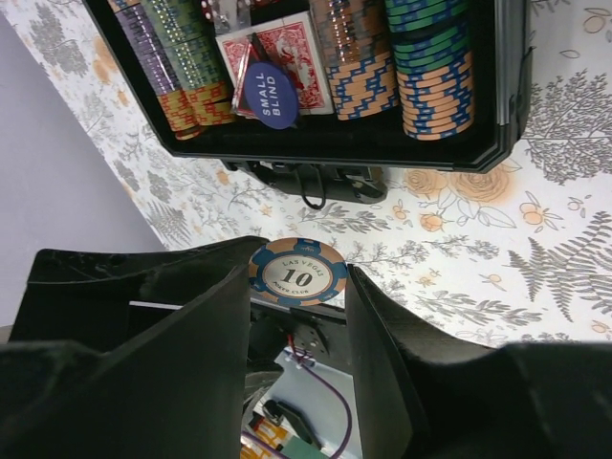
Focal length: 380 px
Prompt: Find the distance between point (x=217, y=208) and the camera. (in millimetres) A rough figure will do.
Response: It's about 501 millimeters away.

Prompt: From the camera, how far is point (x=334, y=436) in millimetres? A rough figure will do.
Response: Somewhere near 809 millimeters.

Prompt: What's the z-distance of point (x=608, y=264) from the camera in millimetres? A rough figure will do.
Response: I'd estimate 232 millimeters.

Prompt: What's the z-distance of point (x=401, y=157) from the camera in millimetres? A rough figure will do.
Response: Close to 217 millimeters.

